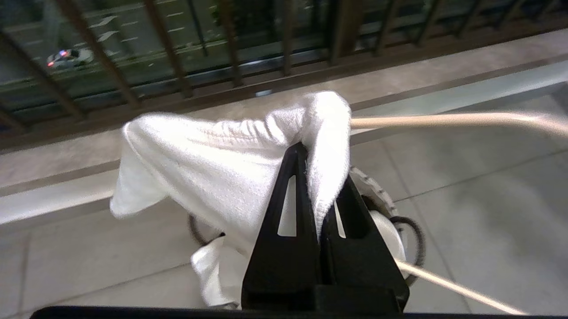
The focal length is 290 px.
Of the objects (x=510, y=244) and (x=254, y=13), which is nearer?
(x=254, y=13)

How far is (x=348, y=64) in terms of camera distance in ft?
2.561

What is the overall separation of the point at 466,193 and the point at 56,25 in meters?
1.154

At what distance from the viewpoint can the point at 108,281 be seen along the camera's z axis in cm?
84.1

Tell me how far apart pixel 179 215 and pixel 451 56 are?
96.1 cm

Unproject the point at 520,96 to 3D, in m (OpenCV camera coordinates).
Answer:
(0.876, -0.244, 1.056)

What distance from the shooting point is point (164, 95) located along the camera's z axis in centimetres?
73.3

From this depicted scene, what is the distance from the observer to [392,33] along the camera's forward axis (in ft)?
2.547

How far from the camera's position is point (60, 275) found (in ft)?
2.761

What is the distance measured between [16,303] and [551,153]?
1.755 meters

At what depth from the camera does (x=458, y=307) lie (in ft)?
2.716

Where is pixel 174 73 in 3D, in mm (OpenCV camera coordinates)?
(-261, -213, 691)

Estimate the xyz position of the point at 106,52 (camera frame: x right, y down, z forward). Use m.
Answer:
(-0.361, -0.226, 0.587)

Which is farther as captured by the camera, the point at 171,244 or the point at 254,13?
the point at 171,244

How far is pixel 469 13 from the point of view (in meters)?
0.761

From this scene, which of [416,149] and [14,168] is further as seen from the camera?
[416,149]

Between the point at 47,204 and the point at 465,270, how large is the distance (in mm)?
1217

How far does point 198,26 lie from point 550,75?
3.848 ft

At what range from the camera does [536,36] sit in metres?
0.863

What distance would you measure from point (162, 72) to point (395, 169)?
0.770 meters

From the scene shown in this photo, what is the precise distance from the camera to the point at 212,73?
0.738 metres
